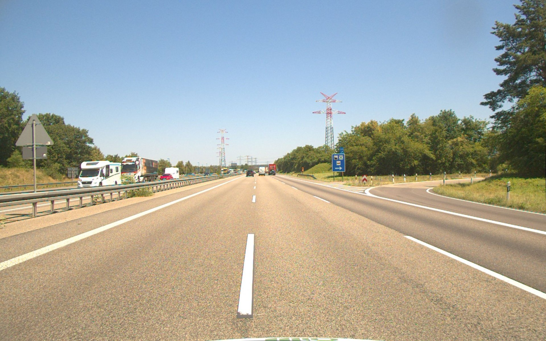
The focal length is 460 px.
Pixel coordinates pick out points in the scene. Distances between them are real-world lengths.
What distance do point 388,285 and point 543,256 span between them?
4025mm

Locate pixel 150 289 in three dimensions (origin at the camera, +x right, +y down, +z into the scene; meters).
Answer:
(-1.62, 1.48, 5.88)

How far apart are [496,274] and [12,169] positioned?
80359 millimetres

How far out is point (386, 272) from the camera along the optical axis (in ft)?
22.8

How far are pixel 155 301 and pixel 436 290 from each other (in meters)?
3.55

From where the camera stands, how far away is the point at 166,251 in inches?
338

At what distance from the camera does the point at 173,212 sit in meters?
16.5

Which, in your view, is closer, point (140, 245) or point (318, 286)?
point (318, 286)

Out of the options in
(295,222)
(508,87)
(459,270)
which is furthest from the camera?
(508,87)

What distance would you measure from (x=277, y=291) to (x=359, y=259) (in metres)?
2.59

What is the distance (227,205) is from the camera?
63.7 feet

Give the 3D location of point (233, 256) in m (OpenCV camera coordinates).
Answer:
(-0.78, 1.49, 8.11)

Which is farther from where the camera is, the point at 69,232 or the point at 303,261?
the point at 69,232

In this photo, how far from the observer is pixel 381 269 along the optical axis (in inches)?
283

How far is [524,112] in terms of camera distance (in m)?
42.2

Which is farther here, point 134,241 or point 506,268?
point 134,241

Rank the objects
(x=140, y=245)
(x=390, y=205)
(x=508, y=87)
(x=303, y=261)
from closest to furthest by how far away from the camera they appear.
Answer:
(x=303, y=261) → (x=140, y=245) → (x=390, y=205) → (x=508, y=87)

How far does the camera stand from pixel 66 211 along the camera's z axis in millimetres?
16747

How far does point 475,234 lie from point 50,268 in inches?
368

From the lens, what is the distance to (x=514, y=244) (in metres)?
9.86

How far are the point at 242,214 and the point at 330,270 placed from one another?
8.88 meters

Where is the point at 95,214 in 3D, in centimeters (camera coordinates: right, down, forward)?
(-610, 149, 1542)

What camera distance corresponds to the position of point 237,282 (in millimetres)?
6328
